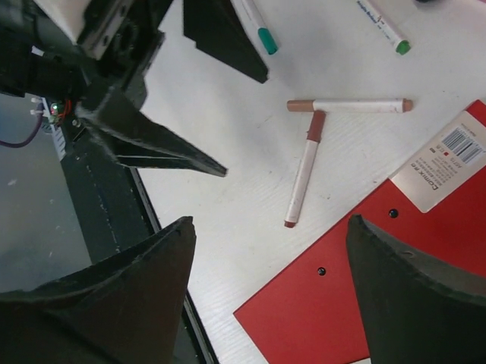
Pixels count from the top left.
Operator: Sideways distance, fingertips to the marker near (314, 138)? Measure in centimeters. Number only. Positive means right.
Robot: 4
